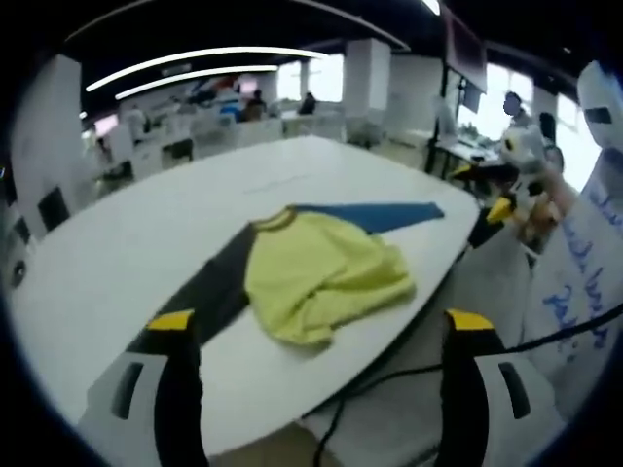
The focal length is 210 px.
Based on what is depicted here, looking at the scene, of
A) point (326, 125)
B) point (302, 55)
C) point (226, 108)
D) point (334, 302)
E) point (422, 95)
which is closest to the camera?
point (334, 302)

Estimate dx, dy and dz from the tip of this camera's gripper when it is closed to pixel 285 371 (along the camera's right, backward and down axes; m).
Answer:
(-0.043, -0.101, 0.140)

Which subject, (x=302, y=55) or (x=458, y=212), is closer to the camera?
(x=458, y=212)

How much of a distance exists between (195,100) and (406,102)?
5716 mm

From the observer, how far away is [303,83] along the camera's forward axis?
4.92 metres

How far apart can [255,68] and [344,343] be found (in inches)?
277.85

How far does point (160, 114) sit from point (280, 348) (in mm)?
6662

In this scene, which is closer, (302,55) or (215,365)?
(215,365)

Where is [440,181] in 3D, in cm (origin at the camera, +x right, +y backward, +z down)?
(54.4, -80.6, -20.9)

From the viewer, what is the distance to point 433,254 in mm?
424

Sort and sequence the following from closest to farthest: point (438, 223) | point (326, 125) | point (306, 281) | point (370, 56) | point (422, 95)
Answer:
point (306, 281)
point (438, 223)
point (326, 125)
point (370, 56)
point (422, 95)

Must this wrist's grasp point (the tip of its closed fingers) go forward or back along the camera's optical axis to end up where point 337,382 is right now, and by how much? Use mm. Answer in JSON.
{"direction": "forward", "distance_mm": 90}

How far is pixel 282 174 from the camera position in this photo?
0.76 metres

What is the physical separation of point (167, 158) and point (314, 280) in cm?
252.6

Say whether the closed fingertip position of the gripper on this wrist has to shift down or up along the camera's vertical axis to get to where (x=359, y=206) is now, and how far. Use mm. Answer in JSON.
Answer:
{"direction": "up", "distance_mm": 110}

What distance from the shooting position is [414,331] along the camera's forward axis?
12.01 inches

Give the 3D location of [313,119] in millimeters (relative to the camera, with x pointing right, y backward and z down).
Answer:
(-78, -2460, -1427)

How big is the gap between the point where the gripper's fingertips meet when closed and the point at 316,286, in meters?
0.21

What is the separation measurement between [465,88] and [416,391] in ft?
6.61

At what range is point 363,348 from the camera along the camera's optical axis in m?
0.26

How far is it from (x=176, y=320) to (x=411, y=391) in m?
0.30

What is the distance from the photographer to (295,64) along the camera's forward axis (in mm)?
4630

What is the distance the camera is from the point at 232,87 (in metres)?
4.70

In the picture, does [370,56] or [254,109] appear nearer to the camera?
[254,109]

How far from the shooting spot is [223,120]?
155.6cm

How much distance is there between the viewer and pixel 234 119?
160.1 cm

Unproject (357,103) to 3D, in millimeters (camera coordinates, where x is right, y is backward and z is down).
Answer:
(812, -3823, -2663)
